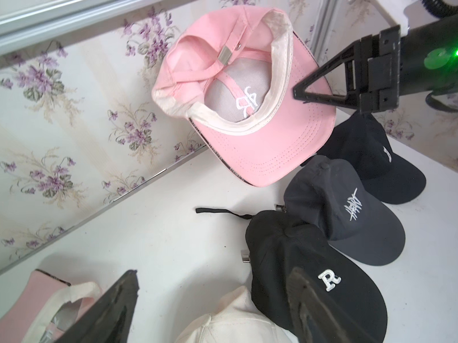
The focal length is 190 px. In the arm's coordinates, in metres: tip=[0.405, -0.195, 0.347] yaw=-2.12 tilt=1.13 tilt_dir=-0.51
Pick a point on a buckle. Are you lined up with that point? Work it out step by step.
Buckle: at (224, 56)
Where the gripper would land, going straight down: (228, 312)
Offset right in the image ≈ 0.014 m, after correcting for the viewing angle (in raw pixels, the point is left of the landing spot)
Offset up in the image ≈ 0.296 m
Image right, in the arm's axes = (cos(yaw), sin(yaw)) = (cos(-2.12), sin(-2.12)) = (-0.522, -0.853)
Image up, in the arm's axes = (-sin(yaw), cos(yaw)) = (0.853, -0.522)
Move = offset right × image right + offset up × image up = 0.014 × (-0.522, -0.853) + 0.296 × (0.853, -0.522) = (0.245, -0.166) m
New position = tip + move = (0.405, -0.195) + (0.245, -0.166) = (0.650, -0.361) m
Length of the move = √(0.245² + (-0.166)²) = 0.296 m
Lined up (within 0.02 m)? 0.296 ≥ 0.02, so no
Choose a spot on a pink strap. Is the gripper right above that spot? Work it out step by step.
Pink strap: at (201, 73)
Where the gripper would land, going straight down: (228, 312)
Offset right in the image ≈ -0.022 m
Offset up in the image ≈ 0.269 m
Image right, in the arm's axes = (cos(yaw), sin(yaw)) = (cos(-2.12), sin(-2.12)) = (-0.522, -0.853)
Image up, in the arm's axes = (-sin(yaw), cos(yaw)) = (0.853, -0.522)
Move = offset right × image right + offset up × image up = -0.022 × (-0.522, -0.853) + 0.269 × (0.853, -0.522) = (0.241, -0.122) m
New position = tip + move = (0.405, -0.195) + (0.241, -0.122) = (0.646, -0.317) m
Length of the move = √(0.241² + (-0.122)²) = 0.270 m
Lined up (within 0.02 m)? 0.270 ≥ 0.02, so no
